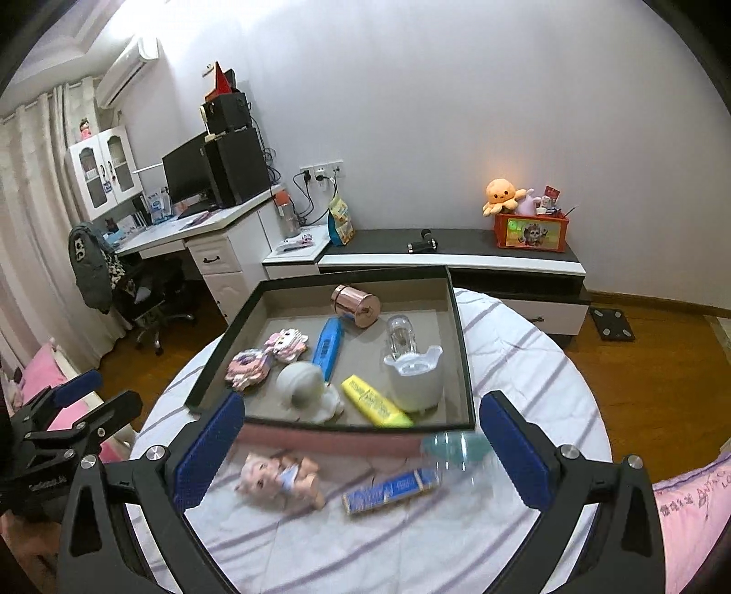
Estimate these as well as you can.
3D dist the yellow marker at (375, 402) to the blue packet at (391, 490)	8.9 cm
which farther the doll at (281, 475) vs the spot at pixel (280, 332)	the spot at pixel (280, 332)
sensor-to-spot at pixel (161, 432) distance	27.8 cm
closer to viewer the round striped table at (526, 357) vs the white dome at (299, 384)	the white dome
